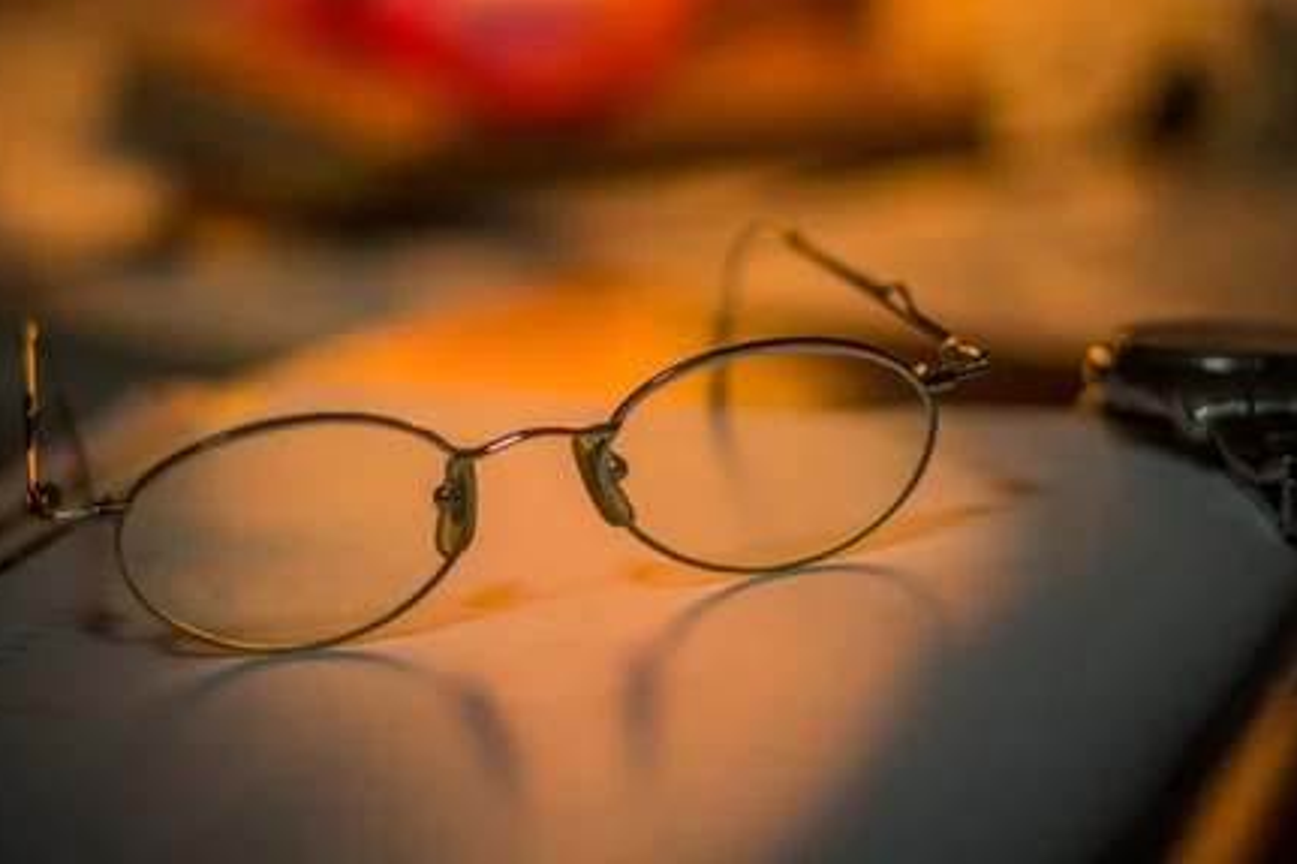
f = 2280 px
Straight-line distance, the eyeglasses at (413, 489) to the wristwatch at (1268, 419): 0.121 m.
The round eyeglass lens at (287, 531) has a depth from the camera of 0.317 m.
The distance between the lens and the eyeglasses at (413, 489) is 0.318 m.
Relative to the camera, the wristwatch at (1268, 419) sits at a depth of 0.322 m.
